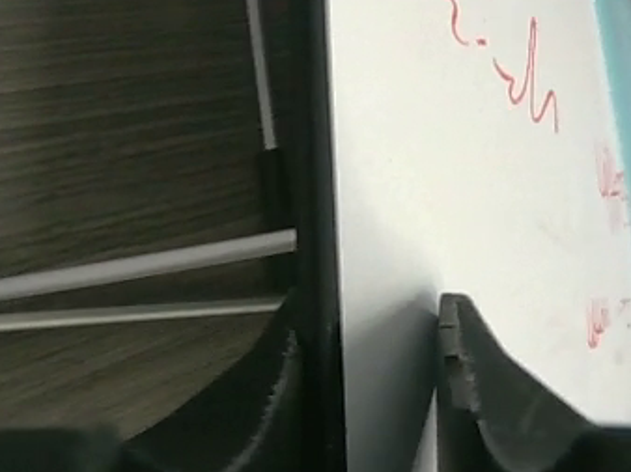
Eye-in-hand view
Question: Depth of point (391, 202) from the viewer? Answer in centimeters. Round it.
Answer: 14 centimetres

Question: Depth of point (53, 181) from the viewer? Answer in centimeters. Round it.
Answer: 23 centimetres

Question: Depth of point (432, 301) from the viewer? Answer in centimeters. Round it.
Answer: 15 centimetres

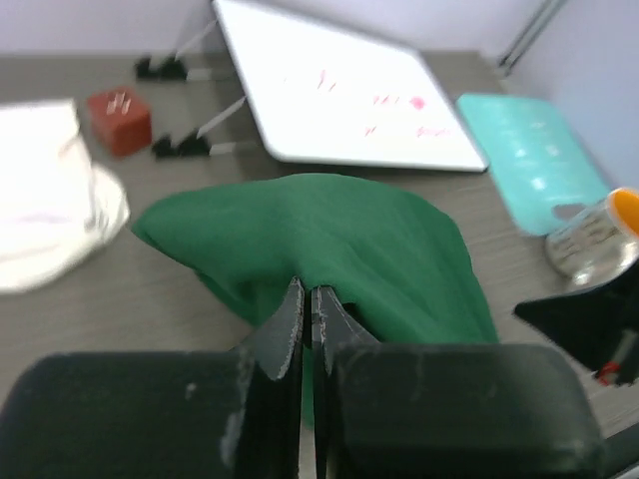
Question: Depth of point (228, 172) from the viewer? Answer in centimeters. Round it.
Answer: 52 centimetres

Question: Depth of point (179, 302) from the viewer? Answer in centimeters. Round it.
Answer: 43 centimetres

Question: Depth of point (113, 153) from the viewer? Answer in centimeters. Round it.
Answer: 48 centimetres

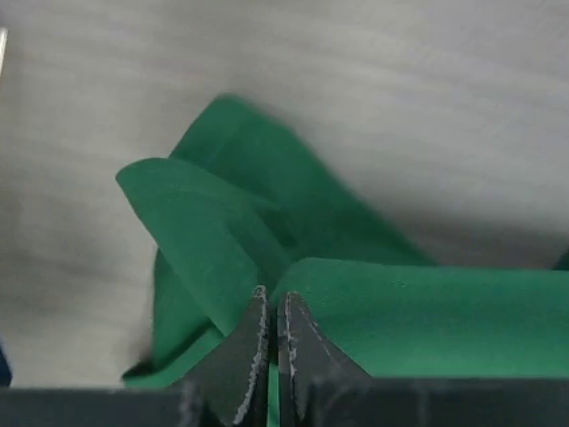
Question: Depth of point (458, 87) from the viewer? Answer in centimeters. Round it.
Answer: 30 centimetres

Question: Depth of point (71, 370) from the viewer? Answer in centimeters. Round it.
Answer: 32 centimetres

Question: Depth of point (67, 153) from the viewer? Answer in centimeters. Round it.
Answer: 30 centimetres

